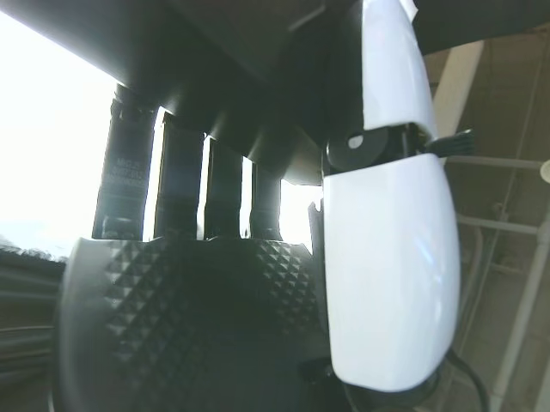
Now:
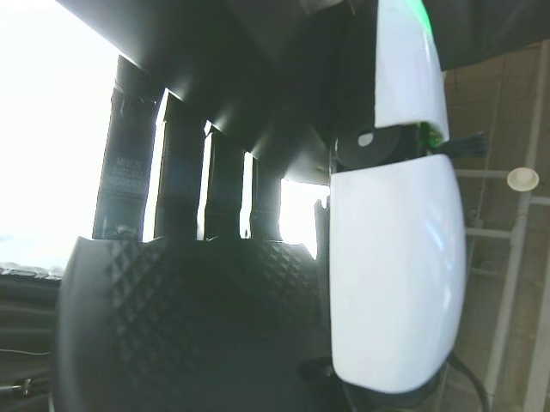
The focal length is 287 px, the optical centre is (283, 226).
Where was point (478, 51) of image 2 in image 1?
[524, 17]
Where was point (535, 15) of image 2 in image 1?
out of view
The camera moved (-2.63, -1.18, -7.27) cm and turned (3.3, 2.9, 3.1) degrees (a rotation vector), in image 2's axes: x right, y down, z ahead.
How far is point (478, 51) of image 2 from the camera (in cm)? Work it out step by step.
In image 1: (524, 17)
Lens distortion: too large to triangulate
Depth ≈ 94.9 cm
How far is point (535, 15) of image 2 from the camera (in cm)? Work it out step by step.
In image 1: out of view, so can't triangulate
Depth ≈ 79.6 cm
